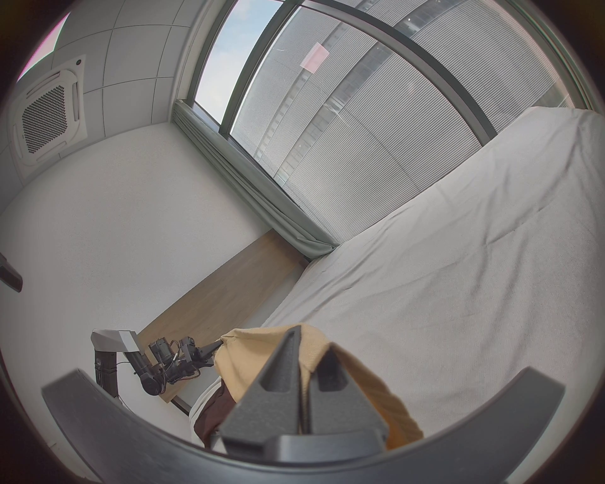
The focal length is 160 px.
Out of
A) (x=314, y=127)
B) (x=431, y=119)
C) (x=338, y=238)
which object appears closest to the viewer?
(x=431, y=119)

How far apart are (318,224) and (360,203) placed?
427mm

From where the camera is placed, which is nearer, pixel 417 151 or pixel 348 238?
pixel 417 151

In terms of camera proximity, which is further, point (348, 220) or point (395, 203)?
point (348, 220)

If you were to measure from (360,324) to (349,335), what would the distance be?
0.041 meters

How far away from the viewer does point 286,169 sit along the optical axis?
134.5cm

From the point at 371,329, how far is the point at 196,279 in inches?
42.31

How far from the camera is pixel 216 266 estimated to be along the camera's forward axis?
109.2cm

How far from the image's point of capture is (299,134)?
3.737ft

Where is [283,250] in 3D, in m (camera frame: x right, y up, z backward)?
(-0.166, -0.071, -1.436)

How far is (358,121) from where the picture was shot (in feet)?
2.945

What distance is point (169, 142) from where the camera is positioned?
132.6cm

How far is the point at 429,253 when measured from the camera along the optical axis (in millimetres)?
384

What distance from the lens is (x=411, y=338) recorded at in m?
0.243

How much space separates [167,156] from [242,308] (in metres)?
1.645

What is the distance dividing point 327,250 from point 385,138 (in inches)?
36.03

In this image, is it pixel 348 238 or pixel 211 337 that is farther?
pixel 348 238

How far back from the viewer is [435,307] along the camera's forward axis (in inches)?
9.94

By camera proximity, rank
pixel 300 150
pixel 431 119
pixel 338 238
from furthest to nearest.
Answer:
pixel 338 238, pixel 300 150, pixel 431 119

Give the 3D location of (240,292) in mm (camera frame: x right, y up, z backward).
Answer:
(-428, -344, -1065)

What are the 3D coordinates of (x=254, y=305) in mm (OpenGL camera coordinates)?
(-331, -440, -1070)

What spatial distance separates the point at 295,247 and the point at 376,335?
1.107m

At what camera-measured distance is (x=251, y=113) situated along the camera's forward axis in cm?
121.8
